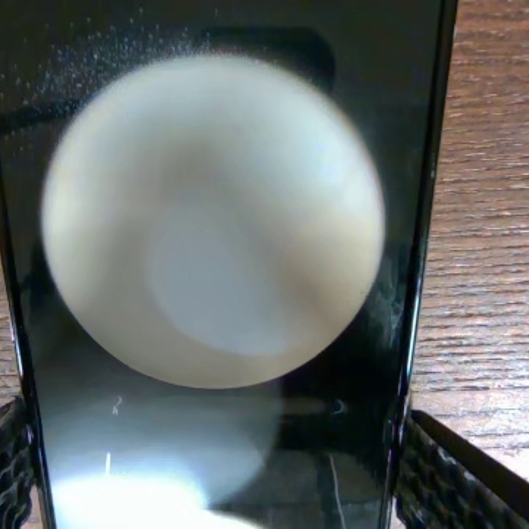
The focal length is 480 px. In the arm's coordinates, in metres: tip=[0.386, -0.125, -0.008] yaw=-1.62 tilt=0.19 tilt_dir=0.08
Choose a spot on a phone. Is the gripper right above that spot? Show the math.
Phone: at (279, 447)
Where the gripper would land: (218, 434)
Offset right in the picture ~ 0.012 m
Offset up in the picture ~ -0.001 m
Picture right, in the arm's axes = (cos(yaw), sin(yaw)) = (cos(-1.62), sin(-1.62)) = (-0.049, -0.999)
Picture up, in the arm's axes = (-sin(yaw), cos(yaw)) = (0.999, -0.049)
Move = offset right * picture right + offset up * picture up = 0.012 * (-0.049, -0.999) + (-0.001) * (0.999, -0.049) = (-0.002, -0.012) m
Goal = tip + move = (0.386, -0.125) + (-0.002, -0.012) = (0.384, -0.137) m
Length of the move = sqrt((-0.002)**2 + (-0.012)**2) = 0.012 m
Lined up (within 0.02 m)? 0.012 < 0.02, so yes
